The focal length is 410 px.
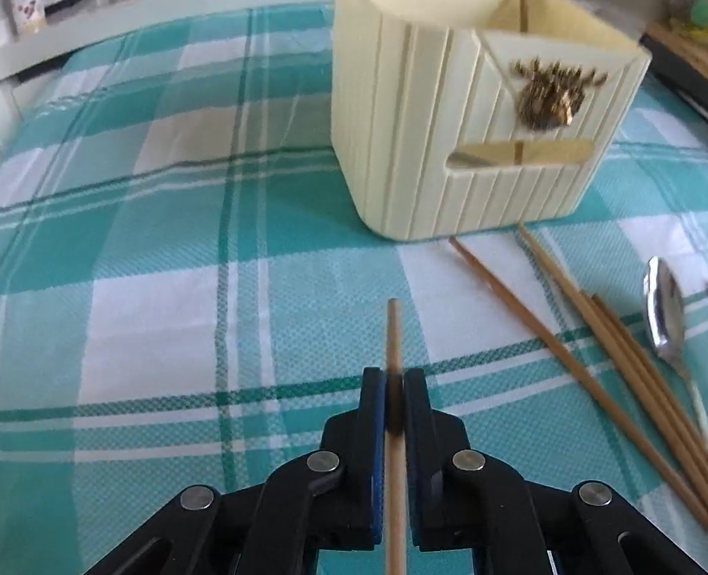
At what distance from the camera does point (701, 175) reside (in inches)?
11.93

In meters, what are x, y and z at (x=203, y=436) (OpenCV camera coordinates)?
(-0.067, 0.066, 0.164)

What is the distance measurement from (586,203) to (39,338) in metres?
0.37

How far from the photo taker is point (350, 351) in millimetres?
190

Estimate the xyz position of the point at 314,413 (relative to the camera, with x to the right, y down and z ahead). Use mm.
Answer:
(-18, 55, 172)

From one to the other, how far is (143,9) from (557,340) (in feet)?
1.98

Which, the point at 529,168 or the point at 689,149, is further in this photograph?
the point at 689,149

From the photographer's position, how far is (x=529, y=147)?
0.613ft

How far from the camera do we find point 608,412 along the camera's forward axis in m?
0.17

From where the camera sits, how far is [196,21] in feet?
1.41

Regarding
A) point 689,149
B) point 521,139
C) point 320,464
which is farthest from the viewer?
point 689,149

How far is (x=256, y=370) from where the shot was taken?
182 mm

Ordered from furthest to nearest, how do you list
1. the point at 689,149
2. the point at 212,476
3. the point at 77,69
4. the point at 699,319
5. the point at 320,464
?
the point at 77,69 > the point at 689,149 > the point at 699,319 > the point at 212,476 > the point at 320,464

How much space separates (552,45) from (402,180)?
0.316ft

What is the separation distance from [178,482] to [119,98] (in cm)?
36.0

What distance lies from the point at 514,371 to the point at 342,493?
142 millimetres

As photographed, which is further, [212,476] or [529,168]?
[529,168]

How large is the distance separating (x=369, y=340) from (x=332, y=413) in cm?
4.0

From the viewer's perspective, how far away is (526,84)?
0.500 ft

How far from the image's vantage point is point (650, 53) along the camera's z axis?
43.7cm

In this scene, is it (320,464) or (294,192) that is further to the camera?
(294,192)

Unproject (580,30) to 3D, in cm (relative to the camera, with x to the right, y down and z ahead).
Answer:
(14.3, -16.8, 19.6)

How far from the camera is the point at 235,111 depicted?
304mm
